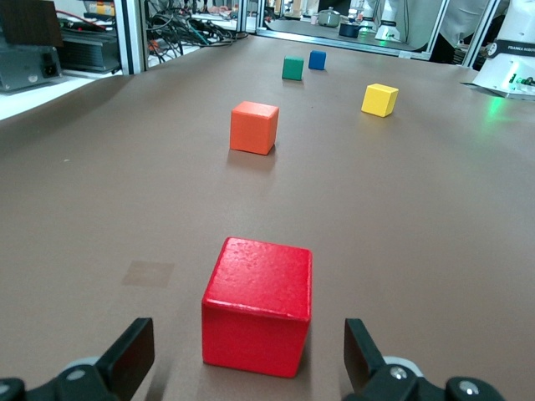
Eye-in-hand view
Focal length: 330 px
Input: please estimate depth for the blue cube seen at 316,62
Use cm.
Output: 100.4
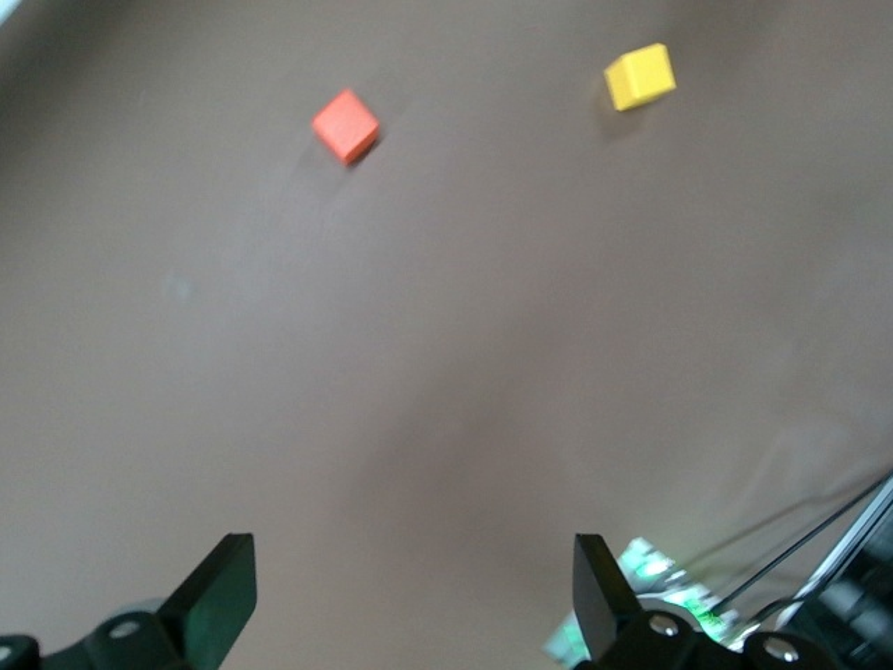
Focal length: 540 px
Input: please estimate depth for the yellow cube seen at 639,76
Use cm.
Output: 59.2
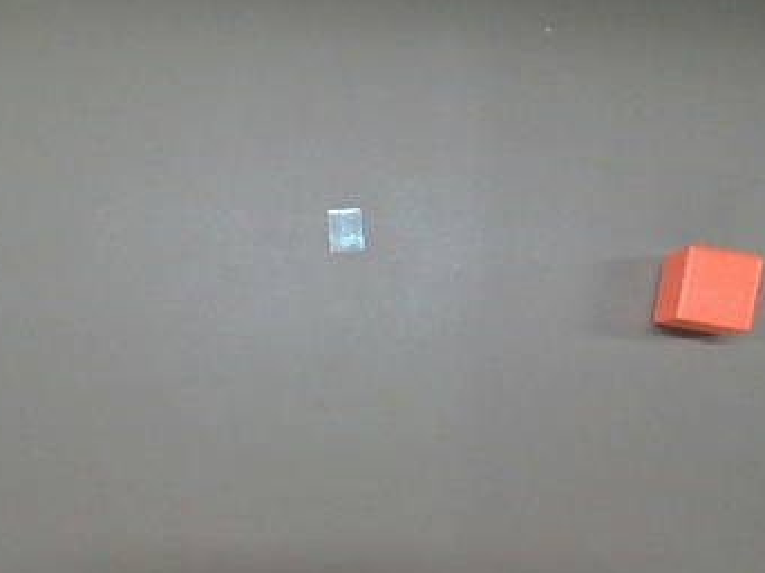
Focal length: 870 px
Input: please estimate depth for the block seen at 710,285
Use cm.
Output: 55.4
